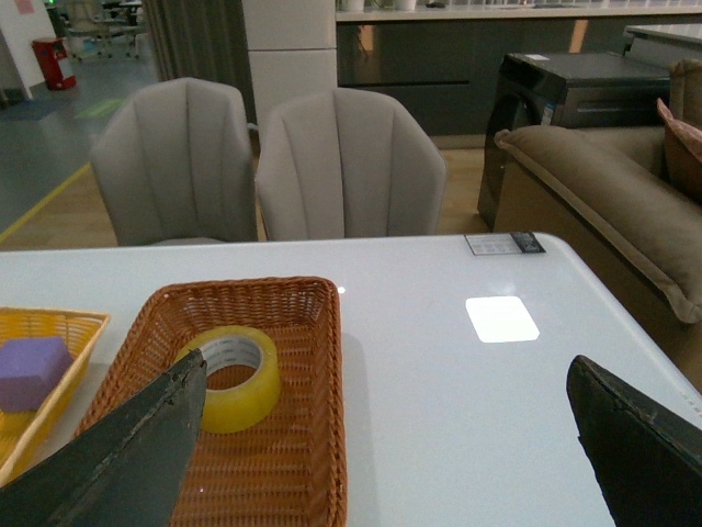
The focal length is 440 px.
planar end effector move to the tape near (x=235, y=408): left 5.1 inches and down 11.2 inches
lateral and vertical TCP move to the basket near (x=276, y=472): left 3.2 inches and down 12.5 inches
TCP to the tape near (x=235, y=408) along tool axis: 9.6 inches
approach-axis distance from the gripper tips to the basket near (x=276, y=472): 7.6 inches
